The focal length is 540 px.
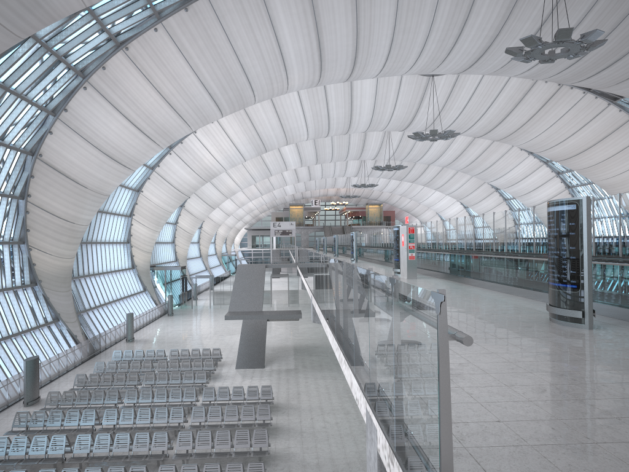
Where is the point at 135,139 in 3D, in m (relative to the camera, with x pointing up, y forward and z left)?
(5.15, 29.19, 9.60)

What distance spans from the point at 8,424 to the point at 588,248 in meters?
19.7

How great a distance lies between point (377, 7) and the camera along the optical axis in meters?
26.5

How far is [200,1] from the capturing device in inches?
948

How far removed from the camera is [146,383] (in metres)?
22.7

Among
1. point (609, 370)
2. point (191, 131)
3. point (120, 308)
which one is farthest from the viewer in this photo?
point (120, 308)

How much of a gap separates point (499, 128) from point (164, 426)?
41.6 metres

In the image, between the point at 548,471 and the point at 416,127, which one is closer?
the point at 548,471

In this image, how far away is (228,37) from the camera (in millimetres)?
26079

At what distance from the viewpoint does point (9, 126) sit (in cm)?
2290

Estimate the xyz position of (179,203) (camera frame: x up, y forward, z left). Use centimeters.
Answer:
(294, 4962, 1234)

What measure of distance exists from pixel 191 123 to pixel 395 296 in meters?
29.8

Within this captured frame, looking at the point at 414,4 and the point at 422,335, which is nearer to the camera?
the point at 422,335

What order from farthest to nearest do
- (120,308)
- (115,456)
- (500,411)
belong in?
(120,308)
(115,456)
(500,411)

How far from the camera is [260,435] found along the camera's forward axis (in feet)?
52.3

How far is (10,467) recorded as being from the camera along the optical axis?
15437mm

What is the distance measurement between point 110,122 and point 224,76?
6189 millimetres

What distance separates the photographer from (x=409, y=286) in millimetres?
2838

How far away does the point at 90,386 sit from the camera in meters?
23.1

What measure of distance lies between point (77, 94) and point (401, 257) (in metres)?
17.1

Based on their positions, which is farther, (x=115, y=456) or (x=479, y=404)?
(x=115, y=456)

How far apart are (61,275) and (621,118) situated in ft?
143

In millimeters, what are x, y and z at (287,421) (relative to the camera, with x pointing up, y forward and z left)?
(-6500, 19055, 956)
